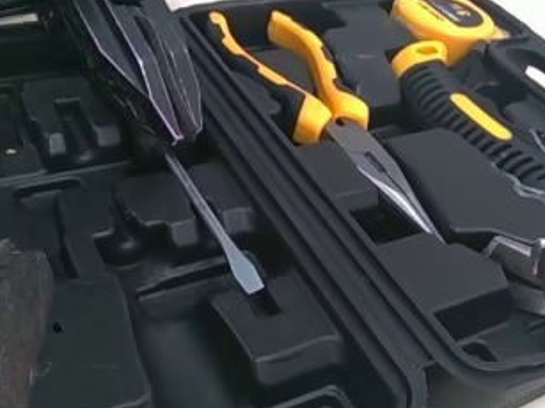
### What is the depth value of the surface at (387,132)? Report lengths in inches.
Its depth is about 12.1 inches.

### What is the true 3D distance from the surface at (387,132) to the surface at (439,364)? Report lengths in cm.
That's roughly 13.4 centimeters.

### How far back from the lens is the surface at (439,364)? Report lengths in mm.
Roughly 198 millimeters.

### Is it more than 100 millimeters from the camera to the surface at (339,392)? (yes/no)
Yes.

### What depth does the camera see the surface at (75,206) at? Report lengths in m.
Maybe 0.230 meters.

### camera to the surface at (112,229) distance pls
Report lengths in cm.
Roughly 22.6 centimeters from the viewpoint.

